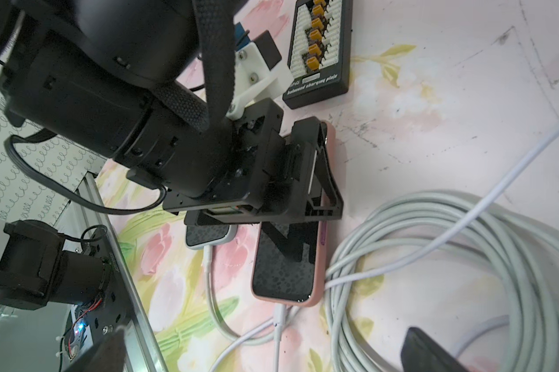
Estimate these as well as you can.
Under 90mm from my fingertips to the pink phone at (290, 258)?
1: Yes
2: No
2
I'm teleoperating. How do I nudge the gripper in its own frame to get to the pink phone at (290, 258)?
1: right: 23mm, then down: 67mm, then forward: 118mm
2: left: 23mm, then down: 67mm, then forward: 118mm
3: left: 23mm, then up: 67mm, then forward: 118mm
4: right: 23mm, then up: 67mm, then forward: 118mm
1
